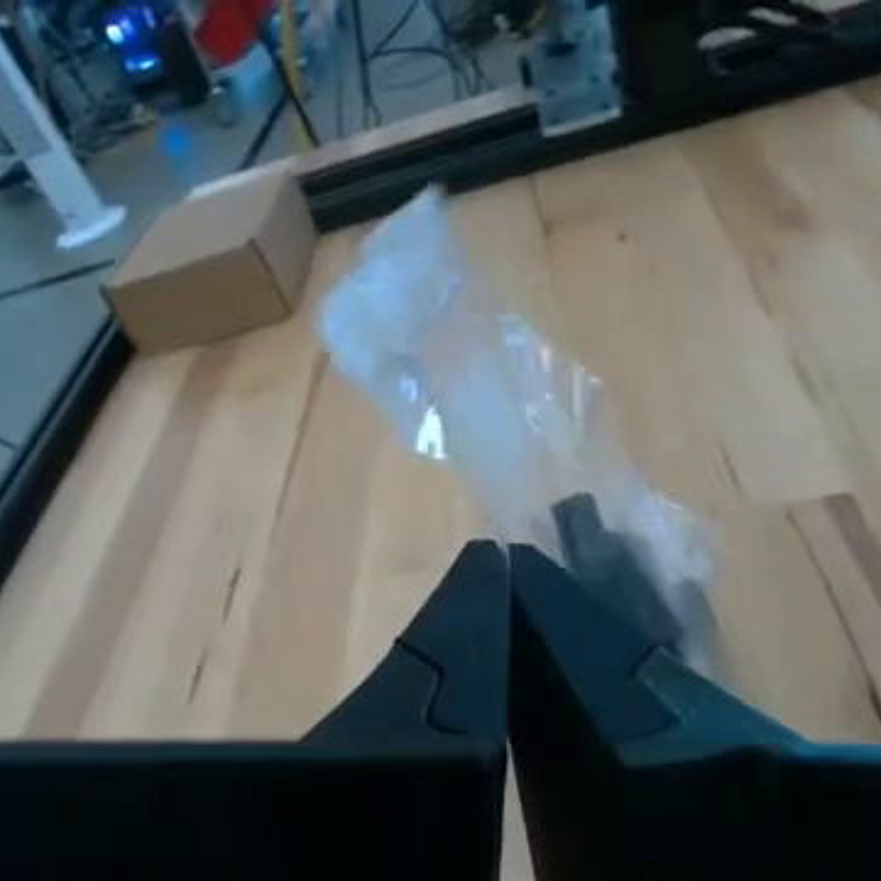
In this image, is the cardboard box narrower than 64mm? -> No.
